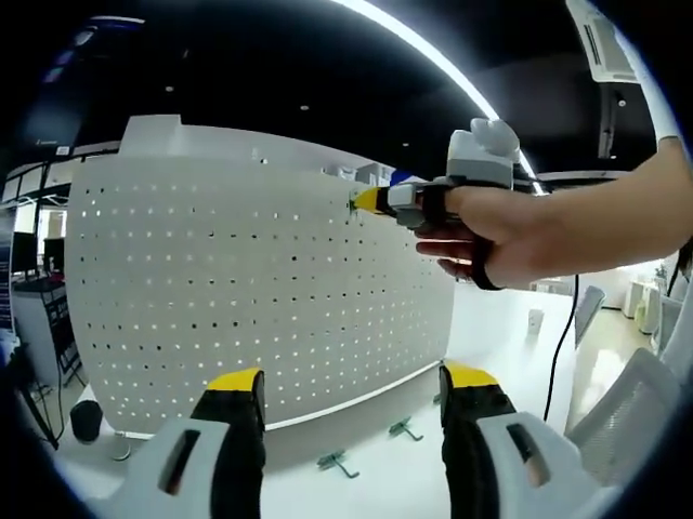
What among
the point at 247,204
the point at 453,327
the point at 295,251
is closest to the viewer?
the point at 247,204

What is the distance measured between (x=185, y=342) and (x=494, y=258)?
32.6 cm

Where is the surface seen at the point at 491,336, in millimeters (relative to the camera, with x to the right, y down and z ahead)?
(477, 246, 641)

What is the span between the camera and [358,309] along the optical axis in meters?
0.346

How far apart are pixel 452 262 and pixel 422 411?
271mm

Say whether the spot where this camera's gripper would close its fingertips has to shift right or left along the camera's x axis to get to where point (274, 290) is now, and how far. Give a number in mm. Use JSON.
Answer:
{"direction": "left", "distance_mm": 89}

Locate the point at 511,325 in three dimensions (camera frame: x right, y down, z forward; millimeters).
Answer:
(642, 246, 721)

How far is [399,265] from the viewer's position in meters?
0.389

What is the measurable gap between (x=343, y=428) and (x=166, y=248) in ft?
1.129

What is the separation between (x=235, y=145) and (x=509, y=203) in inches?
116.50

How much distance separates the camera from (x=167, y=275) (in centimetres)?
19.1

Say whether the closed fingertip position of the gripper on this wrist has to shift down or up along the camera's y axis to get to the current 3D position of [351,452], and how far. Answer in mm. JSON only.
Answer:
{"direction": "down", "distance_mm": 206}

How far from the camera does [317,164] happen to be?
289.5 cm

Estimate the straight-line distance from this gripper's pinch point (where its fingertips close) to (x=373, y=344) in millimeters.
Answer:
263

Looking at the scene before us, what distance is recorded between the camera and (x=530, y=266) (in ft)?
0.415

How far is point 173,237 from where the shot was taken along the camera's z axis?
0.635 feet

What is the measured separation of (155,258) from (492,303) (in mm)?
1421

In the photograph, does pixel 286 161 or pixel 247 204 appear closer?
pixel 247 204

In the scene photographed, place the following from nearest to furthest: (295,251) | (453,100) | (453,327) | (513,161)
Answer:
(513,161) < (295,251) < (453,327) < (453,100)

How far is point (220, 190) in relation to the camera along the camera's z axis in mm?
220

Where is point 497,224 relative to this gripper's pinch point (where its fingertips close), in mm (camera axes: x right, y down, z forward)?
(111, -80, 17)

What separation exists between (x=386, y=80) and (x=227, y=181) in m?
2.469

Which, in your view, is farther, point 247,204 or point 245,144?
point 245,144

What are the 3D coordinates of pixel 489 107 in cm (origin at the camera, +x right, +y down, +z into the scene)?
(145.6, -163.0, 162.6)

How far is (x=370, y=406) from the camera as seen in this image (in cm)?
34.7

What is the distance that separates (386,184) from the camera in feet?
10.114

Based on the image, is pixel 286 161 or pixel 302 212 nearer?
pixel 302 212
